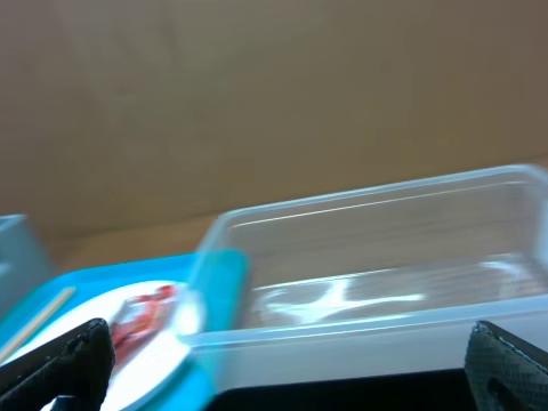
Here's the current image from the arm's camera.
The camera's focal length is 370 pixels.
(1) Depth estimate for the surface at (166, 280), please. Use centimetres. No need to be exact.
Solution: 50
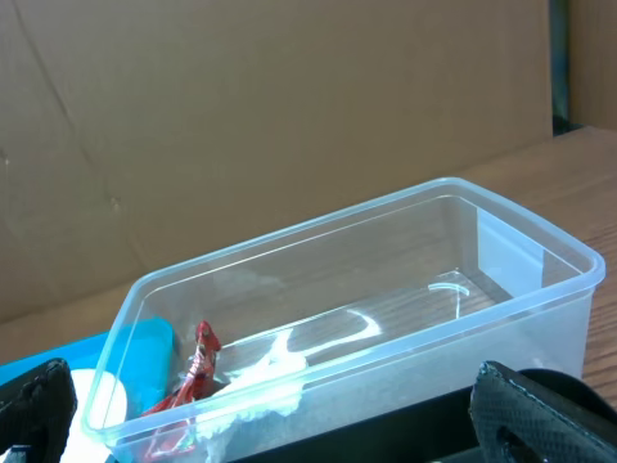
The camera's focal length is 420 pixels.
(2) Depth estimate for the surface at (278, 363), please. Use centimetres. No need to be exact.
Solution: 38
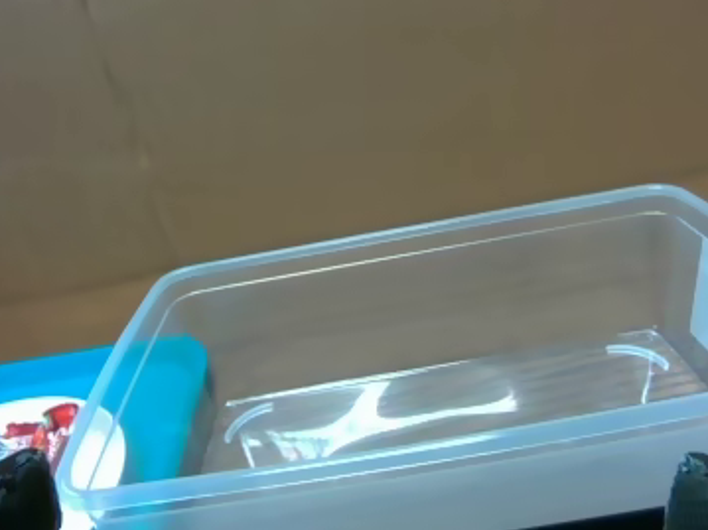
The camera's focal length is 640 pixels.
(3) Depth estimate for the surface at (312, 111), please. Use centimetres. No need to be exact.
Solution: 58
